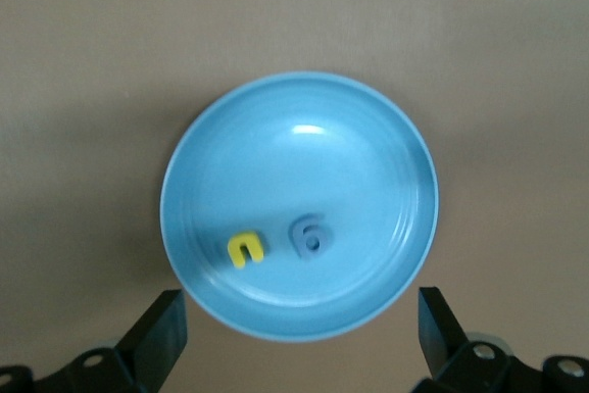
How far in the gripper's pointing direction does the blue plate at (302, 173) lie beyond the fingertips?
13.5 centimeters
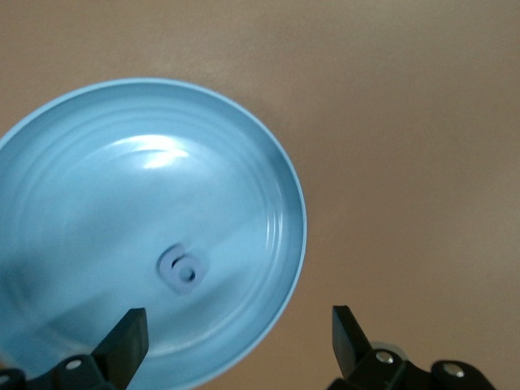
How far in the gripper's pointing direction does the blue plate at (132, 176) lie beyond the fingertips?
4.1 centimeters
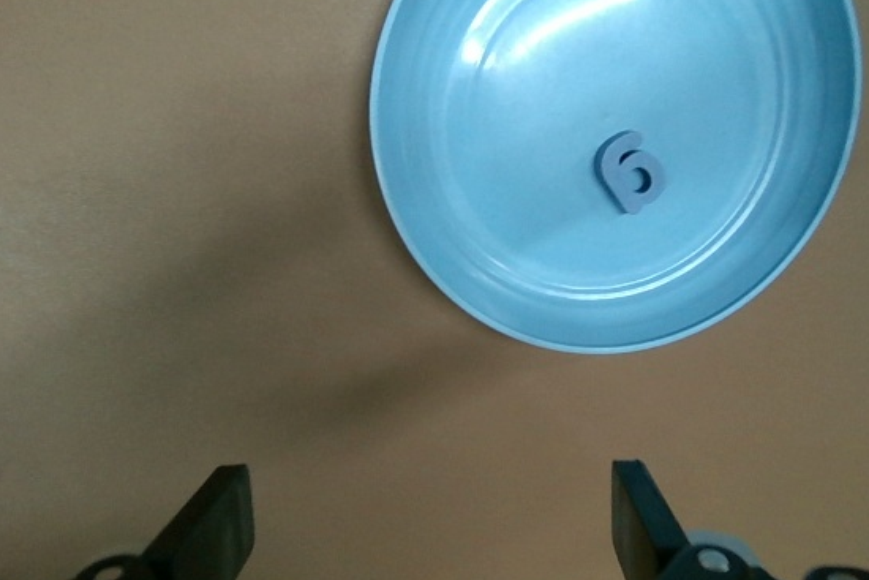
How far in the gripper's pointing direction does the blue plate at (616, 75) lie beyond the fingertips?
10.3 centimeters
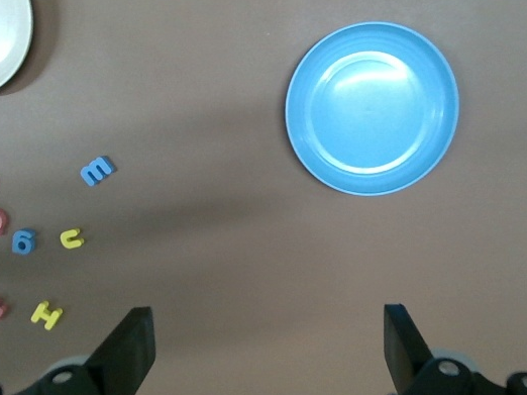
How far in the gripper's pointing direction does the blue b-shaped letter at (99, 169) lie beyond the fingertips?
32.4 centimeters
